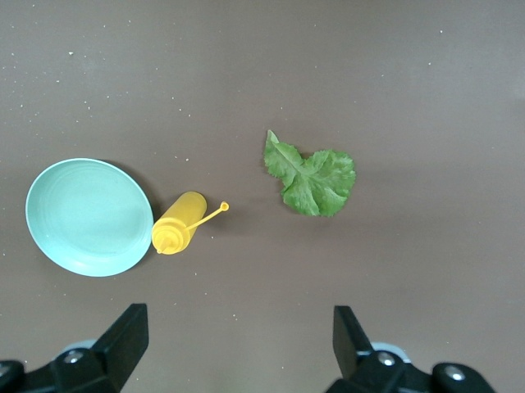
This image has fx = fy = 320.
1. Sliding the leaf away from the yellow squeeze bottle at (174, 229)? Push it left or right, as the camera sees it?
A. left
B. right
B
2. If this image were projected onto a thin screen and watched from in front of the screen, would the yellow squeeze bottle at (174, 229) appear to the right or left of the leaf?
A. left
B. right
A
